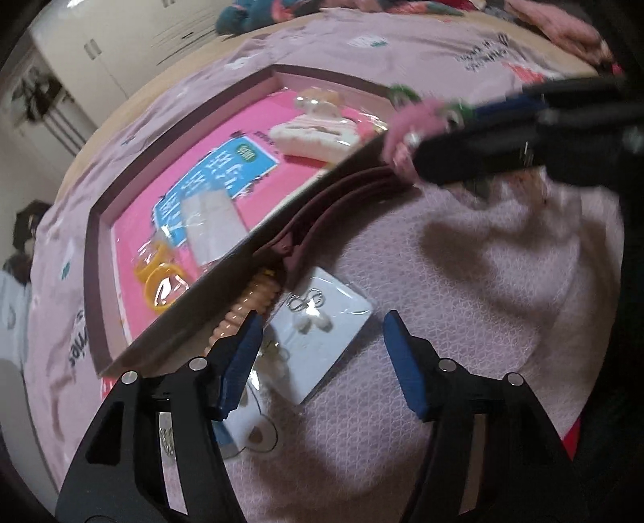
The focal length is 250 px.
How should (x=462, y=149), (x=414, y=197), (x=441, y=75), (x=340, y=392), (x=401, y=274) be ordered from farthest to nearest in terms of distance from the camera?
1. (x=441, y=75)
2. (x=414, y=197)
3. (x=401, y=274)
4. (x=340, y=392)
5. (x=462, y=149)

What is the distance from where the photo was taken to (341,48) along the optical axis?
0.953 feet

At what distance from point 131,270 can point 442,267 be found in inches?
9.89

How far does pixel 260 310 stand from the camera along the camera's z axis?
5.07 inches

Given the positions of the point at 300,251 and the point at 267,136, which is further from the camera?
the point at 267,136

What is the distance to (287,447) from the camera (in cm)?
9.7

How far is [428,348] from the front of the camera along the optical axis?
8.2 centimetres

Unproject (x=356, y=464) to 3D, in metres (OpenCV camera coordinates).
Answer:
(0.016, 0.099, 0.086)

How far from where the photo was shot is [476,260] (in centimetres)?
12.0

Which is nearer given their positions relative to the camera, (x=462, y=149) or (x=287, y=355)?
(x=462, y=149)

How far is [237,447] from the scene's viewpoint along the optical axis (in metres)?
0.100

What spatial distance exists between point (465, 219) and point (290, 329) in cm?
12.1

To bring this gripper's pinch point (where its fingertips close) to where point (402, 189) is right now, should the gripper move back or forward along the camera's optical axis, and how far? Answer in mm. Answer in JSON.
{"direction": "forward", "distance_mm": 20}

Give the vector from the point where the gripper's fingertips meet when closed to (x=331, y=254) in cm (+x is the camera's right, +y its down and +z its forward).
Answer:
(0.6, -3.6, 1.1)

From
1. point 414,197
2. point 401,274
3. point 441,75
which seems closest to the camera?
point 401,274

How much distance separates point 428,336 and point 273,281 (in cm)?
8.7

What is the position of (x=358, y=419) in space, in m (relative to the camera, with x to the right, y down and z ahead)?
(0.017, 0.077, 0.098)

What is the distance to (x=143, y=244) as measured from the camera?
19.2cm

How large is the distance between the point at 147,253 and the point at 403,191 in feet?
0.659

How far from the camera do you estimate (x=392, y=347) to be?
0.319ft

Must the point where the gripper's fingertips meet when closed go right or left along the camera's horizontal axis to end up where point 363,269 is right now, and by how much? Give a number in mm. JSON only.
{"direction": "right", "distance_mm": 23}

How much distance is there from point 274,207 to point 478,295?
0.467 feet

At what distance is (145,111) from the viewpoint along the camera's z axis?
1.283ft

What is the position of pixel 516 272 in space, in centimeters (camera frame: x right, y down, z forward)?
(11.2, 0.9, 11.0)

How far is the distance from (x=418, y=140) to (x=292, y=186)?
11.9cm

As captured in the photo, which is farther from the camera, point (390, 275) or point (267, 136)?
point (267, 136)

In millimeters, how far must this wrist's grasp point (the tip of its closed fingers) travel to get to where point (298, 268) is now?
32
